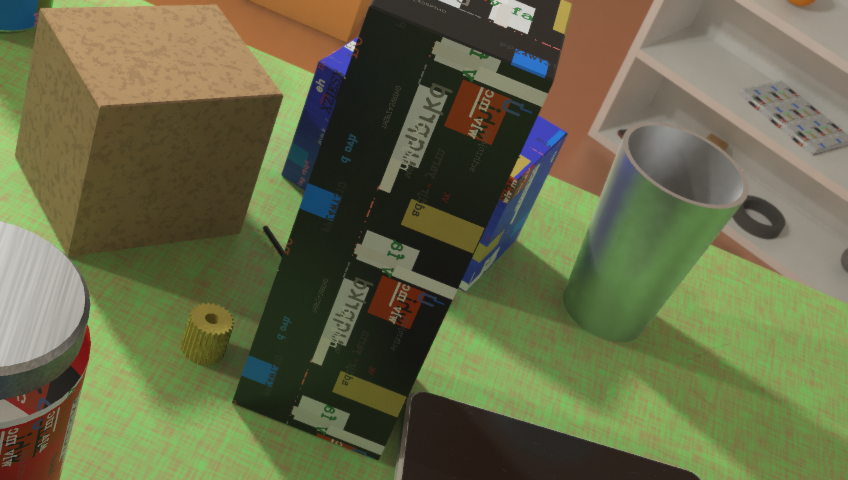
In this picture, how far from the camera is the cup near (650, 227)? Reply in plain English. It's about 67.7 cm away.
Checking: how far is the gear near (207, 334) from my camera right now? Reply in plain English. Roughly 60.8 cm from the viewpoint.
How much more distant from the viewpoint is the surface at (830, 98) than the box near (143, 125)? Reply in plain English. Roughly 198.5 cm farther from the camera.
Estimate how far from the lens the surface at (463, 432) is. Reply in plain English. About 63.1 cm.
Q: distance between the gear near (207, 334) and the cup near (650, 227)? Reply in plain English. Somewhere around 23.1 cm.
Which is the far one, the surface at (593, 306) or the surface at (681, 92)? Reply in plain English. The surface at (681, 92), by depth.
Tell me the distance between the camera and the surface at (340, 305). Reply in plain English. 56.2 cm, roughly.
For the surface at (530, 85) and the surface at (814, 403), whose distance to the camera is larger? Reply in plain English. The surface at (814, 403).
